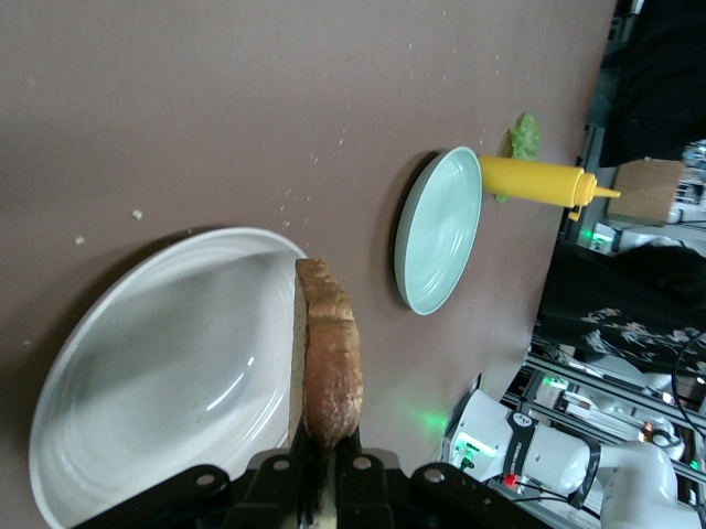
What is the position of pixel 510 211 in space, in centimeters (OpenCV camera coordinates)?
(29.6, -11.2, 82.2)

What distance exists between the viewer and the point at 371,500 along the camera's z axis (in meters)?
0.096

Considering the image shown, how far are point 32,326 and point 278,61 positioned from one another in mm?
198

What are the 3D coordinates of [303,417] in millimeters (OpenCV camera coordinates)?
(-18, 50, 143)

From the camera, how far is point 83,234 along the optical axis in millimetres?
198

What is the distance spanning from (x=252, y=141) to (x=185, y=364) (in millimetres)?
141

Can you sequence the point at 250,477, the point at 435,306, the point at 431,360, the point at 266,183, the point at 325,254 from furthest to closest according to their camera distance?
the point at 431,360 → the point at 435,306 → the point at 325,254 → the point at 266,183 → the point at 250,477

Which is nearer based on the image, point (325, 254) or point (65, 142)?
point (65, 142)

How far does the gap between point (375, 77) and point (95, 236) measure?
250mm

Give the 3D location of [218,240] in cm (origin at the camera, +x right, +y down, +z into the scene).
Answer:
(-7.8, -1.6, 24.3)

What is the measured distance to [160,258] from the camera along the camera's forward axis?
0.211 metres

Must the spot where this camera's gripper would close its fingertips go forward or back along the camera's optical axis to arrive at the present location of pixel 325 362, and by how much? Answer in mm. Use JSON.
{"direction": "back", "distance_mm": 33}

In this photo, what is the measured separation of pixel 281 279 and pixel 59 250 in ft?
0.443

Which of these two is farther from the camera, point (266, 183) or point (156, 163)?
point (266, 183)

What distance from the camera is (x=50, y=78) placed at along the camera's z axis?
172 mm

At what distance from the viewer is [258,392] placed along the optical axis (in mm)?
311

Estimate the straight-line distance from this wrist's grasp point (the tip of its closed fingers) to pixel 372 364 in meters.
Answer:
0.333

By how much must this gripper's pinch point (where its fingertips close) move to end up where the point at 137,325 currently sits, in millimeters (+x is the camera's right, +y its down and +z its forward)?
(-104, -33, 58)

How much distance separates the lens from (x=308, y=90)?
293mm

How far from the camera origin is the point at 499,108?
2.012 feet

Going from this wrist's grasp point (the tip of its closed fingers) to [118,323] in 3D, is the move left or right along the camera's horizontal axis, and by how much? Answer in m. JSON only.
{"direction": "left", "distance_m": 0.108}

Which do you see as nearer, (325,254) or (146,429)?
(146,429)

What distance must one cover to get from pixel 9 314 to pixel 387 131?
308 mm

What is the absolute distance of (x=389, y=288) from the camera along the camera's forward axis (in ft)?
1.569

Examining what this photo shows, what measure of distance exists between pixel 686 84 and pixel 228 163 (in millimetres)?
1528

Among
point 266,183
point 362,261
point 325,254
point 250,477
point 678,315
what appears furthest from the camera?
point 678,315

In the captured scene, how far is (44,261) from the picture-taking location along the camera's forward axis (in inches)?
7.38
